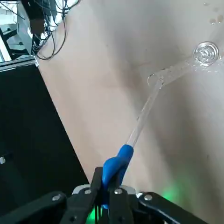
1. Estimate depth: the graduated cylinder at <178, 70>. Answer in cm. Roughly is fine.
52cm
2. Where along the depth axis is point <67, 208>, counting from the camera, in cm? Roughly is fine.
9cm
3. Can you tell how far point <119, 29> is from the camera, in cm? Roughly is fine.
63cm
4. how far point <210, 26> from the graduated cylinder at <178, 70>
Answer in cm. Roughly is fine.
14cm
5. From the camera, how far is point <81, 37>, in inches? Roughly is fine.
32in
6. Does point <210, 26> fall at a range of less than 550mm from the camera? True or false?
true
